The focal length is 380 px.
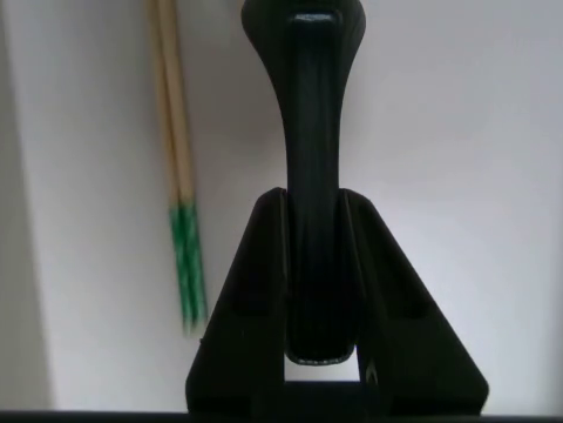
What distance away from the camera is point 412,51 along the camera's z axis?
0.612 feet

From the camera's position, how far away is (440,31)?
186 mm

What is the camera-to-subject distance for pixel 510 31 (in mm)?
186

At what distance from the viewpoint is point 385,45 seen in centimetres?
18.8

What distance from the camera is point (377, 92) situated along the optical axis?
0.617 feet

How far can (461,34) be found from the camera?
18.6 centimetres
